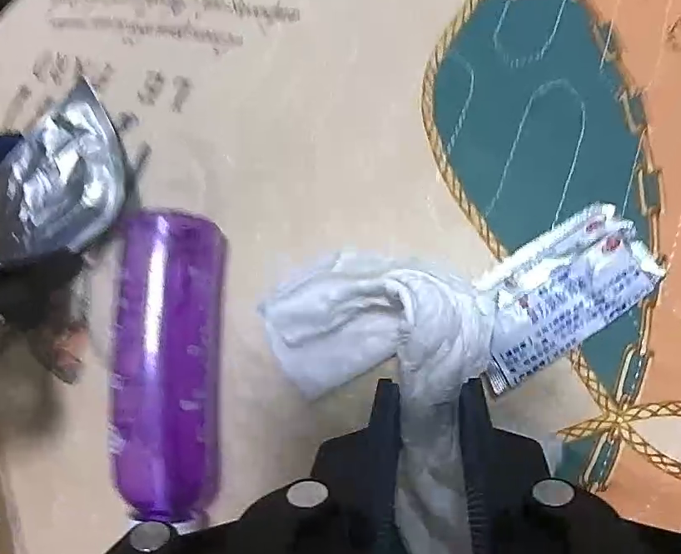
The picture puts the point at (217, 421) at a depth of 155 mm.
With the point at (181, 494) set to zero depth, the point at (21, 497) sits at 39 mm.
The camera sees the point at (191, 390) at a depth of 141 mm.
As the crow flies, the point at (217, 421) to the point at (471, 78) is 137 mm.
The distance between the camera and the point at (262, 179) comes out to 169 mm.
The point at (471, 78) is at a depth of 156 mm.
